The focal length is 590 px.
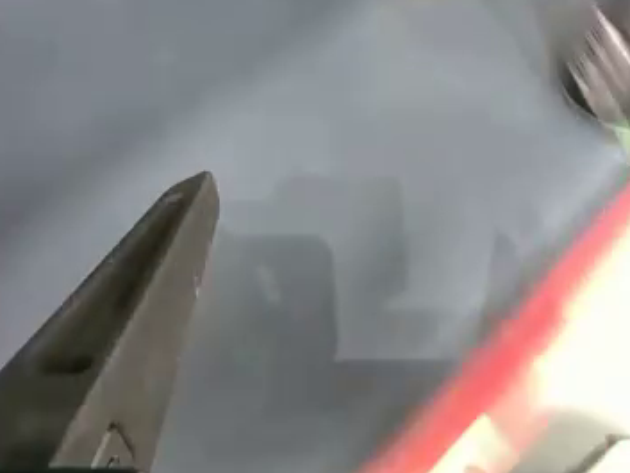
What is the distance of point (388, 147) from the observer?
0.736 ft

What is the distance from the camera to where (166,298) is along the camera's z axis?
0.104m

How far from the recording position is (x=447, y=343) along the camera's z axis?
0.189 meters

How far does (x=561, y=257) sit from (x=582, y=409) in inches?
2.05

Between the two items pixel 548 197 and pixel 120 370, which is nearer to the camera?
pixel 120 370

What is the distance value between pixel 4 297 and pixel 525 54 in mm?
219

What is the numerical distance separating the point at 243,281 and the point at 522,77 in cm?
14.0

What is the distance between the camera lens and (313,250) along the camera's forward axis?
8.24 inches

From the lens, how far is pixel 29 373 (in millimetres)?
81

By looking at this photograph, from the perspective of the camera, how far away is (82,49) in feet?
0.859

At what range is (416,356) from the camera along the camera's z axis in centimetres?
18.9

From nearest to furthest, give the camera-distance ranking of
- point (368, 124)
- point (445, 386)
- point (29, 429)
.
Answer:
1. point (29, 429)
2. point (445, 386)
3. point (368, 124)

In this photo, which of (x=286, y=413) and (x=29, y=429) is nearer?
(x=29, y=429)

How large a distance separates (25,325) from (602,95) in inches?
8.93

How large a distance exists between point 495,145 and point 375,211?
0.055m

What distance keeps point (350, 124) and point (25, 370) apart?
169mm

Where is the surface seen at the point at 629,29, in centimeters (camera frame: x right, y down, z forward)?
(11.2, -7.4, 18.9)

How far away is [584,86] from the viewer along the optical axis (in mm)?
222

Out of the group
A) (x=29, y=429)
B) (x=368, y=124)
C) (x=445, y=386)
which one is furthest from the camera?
(x=368, y=124)

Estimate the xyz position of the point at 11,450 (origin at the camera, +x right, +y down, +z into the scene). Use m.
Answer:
(-0.033, 0.024, 0.071)

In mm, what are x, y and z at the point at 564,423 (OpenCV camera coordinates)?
(83, 63, 183)

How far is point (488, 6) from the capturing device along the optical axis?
0.250m

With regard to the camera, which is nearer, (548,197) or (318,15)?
(548,197)
